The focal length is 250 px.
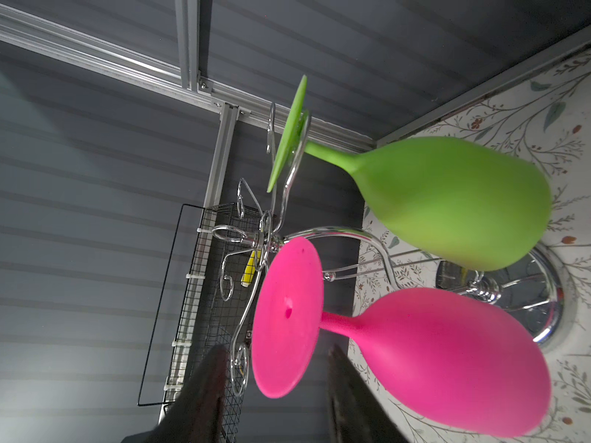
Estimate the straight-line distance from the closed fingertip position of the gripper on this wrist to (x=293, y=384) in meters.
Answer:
0.02

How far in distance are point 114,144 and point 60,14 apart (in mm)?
216

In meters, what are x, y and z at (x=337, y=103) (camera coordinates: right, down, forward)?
(0.088, -0.243, 0.548)

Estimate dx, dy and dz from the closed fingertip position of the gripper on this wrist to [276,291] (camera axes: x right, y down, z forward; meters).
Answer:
(-0.004, -0.008, 0.061)

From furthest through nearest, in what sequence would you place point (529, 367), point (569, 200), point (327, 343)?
point (327, 343), point (569, 200), point (529, 367)

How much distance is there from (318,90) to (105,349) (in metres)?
0.64

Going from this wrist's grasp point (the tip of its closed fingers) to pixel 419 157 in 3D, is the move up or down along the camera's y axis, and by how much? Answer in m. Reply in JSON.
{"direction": "up", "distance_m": 0.090}

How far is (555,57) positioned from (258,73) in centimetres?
43.6

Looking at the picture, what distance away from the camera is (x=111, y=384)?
1.481 ft

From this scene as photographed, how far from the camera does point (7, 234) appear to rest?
403 mm

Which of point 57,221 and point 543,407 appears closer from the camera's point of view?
point 543,407

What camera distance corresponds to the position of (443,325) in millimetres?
151

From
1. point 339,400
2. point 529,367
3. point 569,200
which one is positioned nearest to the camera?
point 339,400

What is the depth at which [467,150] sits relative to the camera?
6.88 inches

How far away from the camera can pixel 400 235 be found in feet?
0.67

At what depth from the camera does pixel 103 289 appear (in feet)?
1.49

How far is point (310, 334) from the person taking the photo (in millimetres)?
107

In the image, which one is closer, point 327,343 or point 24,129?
point 24,129

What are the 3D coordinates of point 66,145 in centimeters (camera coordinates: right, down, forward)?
(-44.5, -13.8, 44.4)

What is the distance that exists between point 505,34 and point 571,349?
36.6 centimetres

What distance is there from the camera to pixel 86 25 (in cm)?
41.5

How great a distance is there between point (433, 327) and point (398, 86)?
1.480 feet

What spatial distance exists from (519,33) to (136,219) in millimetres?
677

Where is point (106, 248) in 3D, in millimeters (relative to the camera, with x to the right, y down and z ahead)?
(-372, 49, 460)

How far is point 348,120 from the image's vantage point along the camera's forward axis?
60.7 cm

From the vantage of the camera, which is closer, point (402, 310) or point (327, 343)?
point (402, 310)

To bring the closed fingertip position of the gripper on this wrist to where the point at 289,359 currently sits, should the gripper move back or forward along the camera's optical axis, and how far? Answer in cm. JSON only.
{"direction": "forward", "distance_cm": 2.2}
